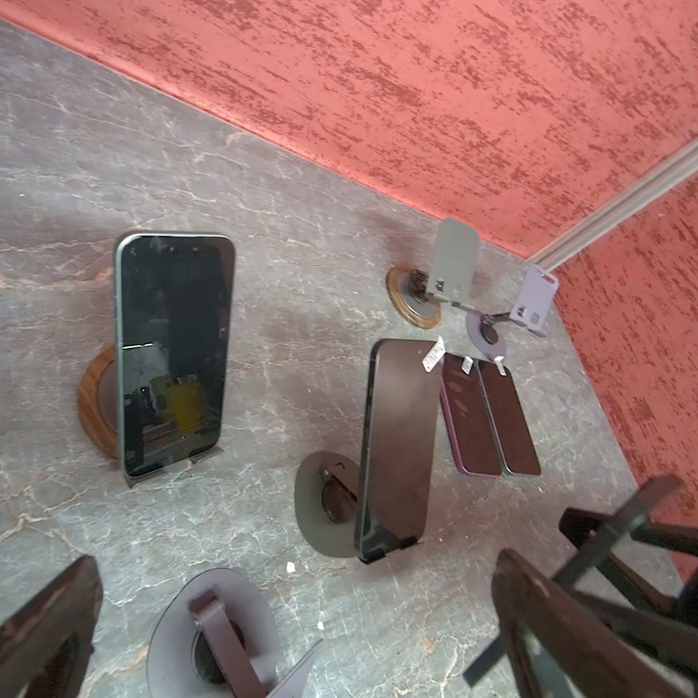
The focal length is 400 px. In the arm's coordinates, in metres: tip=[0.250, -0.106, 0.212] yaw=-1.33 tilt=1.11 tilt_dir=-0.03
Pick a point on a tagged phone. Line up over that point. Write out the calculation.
Tagged phone: at (399, 450)
Where the gripper would land: (133, 609)
Gap right in the picture ≈ 0.147 m
Gap up in the picture ≈ 0.088 m
Picture right, in the arm's axes = (cos(yaw), sin(yaw)) = (cos(-1.33), sin(-1.33)) = (0.238, -0.971)
Picture up, in the arm's axes = (-sin(yaw), cos(yaw)) = (0.971, 0.238)
Move = gap right × picture right + gap up × picture up = 0.147 × (0.238, -0.971) + 0.088 × (0.971, 0.238) = (0.120, -0.122) m
New position = tip + move = (0.250, -0.106) + (0.120, -0.122) = (0.370, -0.228) m
Distance to move = √(0.120² + (-0.122)²) = 0.171 m
Lined up before the move (within 0.02 m)? 0.171 ≥ 0.02, so no
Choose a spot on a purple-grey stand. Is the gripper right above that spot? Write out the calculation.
Purple-grey stand: at (214, 639)
Where the gripper would land: (133, 609)
Gap right in the picture ≈ 0.048 m
Gap up in the picture ≈ -0.016 m
Picture right, in the arm's axes = (cos(yaw), sin(yaw)) = (cos(-1.33), sin(-1.33)) = (0.238, -0.971)
Picture up, in the arm's axes = (-sin(yaw), cos(yaw)) = (0.971, 0.238)
Move = gap right × picture right + gap up × picture up = 0.048 × (0.238, -0.971) + (-0.016) × (0.971, 0.238) = (-0.004, -0.050) m
New position = tip + move = (0.250, -0.106) + (-0.004, -0.050) = (0.246, -0.156) m
Distance to move = √((-0.004)² + (-0.050)²) = 0.050 m
Lined up (within 0.02 m)? 0.050 ≥ 0.02, so no
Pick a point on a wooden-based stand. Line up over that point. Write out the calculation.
Wooden-based stand: at (89, 402)
Where the gripper would land: (133, 609)
Gap right in the picture ≈ -0.055 m
Gap up in the picture ≈ 0.115 m
Picture right, in the arm's axes = (cos(yaw), sin(yaw)) = (cos(-1.33), sin(-1.33)) = (0.238, -0.971)
Picture up, in the arm's axes = (-sin(yaw), cos(yaw)) = (0.971, 0.238)
Move = gap right × picture right + gap up × picture up = -0.055 × (0.238, -0.971) + 0.115 × (0.971, 0.238) = (0.099, 0.081) m
New position = tip + move = (0.250, -0.106) + (0.099, 0.081) = (0.349, -0.025) m
Distance to move = √(0.099² + 0.081²) = 0.128 m
Lined up before the move (within 0.02 m)? 0.128 ≥ 0.02, so no
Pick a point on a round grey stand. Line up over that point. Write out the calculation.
Round grey stand: at (317, 506)
Where the gripper would land: (133, 609)
Gap right in the picture ≈ 0.136 m
Gap up in the picture ≈ 0.071 m
Picture right, in the arm's axes = (cos(yaw), sin(yaw)) = (cos(-1.33), sin(-1.33)) = (0.238, -0.971)
Picture up, in the arm's axes = (-sin(yaw), cos(yaw)) = (0.971, 0.238)
Move = gap right × picture right + gap up × picture up = 0.136 × (0.238, -0.971) + 0.071 × (0.971, 0.238) = (0.101, -0.115) m
New position = tip + move = (0.250, -0.106) + (0.101, -0.115) = (0.351, -0.221) m
Distance to move = √(0.101² + (-0.115)²) = 0.153 m
Lined up before the move (within 0.02 m)? 0.153 ≥ 0.02, so no
